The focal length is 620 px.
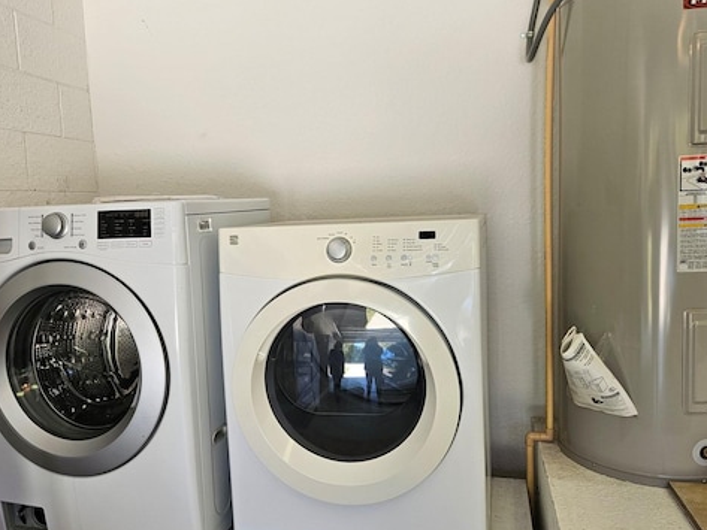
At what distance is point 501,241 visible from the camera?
2.00 m

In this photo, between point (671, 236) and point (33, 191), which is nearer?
point (671, 236)

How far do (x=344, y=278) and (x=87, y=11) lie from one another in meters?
1.61

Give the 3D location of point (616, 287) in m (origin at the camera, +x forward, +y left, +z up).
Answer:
(1.50, -0.63, -0.05)

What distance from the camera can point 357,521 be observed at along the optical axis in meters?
1.48

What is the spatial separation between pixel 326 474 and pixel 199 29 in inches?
62.3

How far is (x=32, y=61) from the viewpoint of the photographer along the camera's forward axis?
1991 mm

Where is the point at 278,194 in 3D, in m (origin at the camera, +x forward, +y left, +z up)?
(2.16, 0.26, 0.25)

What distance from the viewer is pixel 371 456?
1484 mm

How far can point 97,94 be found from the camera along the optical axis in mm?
2268

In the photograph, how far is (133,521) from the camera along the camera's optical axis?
4.98 ft

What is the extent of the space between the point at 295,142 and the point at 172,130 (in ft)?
1.55

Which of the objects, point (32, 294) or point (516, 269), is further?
point (516, 269)

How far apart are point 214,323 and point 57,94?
1.13 metres

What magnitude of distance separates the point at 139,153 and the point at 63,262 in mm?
882

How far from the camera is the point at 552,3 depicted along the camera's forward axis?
1.69 meters

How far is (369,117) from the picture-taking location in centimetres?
206

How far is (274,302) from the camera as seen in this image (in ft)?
4.77

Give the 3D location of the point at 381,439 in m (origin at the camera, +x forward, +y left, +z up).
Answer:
(1.51, -0.07, -0.43)

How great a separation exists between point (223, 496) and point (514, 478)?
937mm

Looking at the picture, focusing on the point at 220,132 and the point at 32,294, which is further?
the point at 220,132
